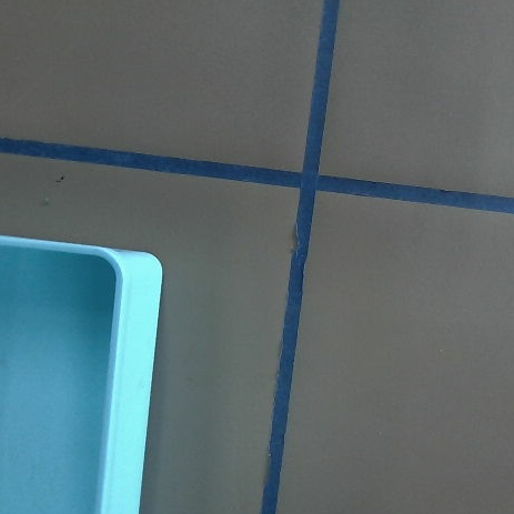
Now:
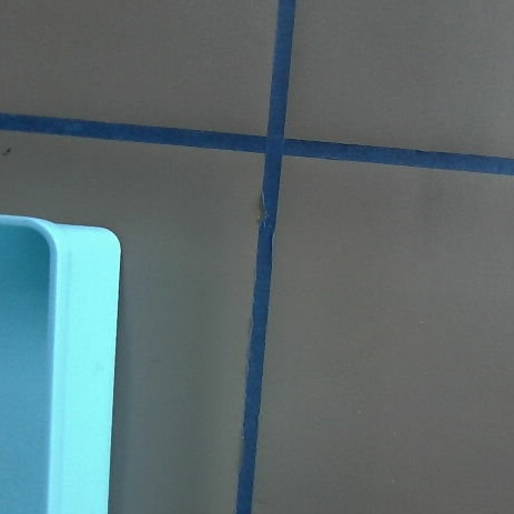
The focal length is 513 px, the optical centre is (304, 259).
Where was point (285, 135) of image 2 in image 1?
[320, 172]
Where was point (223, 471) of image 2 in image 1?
[249, 486]
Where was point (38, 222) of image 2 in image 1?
[106, 251]
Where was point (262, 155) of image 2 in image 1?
[297, 190]
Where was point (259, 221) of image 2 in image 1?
[292, 251]
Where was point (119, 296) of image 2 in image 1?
[158, 317]
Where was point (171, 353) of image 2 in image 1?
[204, 372]
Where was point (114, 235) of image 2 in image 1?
[157, 260]
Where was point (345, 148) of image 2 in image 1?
[375, 185]
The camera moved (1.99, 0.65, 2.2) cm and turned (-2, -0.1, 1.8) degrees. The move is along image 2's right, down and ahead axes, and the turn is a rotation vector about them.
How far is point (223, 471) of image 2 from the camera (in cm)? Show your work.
Match in image 1: (249, 486)
Lens distortion: small
Without the rotation = (249, 486) rotated by (2, 0.1, -1.8) degrees = (257, 466)
Disparity in x = 257 - 223 = 34 px
Pixels from centre = 257 - 304 = -47 px
Depth = (focal length * move right - pixels from centre * move ahead) / disparity = (513 * 1.99 - (-47) * 2.2) / 34 = (1020.87 - (-103.4)) / 34 = 1124.27 / 34 = 33.1 cm
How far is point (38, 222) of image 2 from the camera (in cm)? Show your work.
Match in image 1: (106, 251)
Lens distortion: small
Without the rotation = (106, 251) rotated by (2, 0.1, -1.8) degrees = (106, 239)
Disparity in x = 106 - 38 = 68 px
Pixels from centre = 106 - 304 = -198 px
Depth = (focal length * move right - pixels from centre * move ahead) / disparity = (513 * 1.99 - (-198) * 2.2) / 68 = (1020.87 - (-435.6)) / 68 = 1456.47 / 68 = 21.4 cm
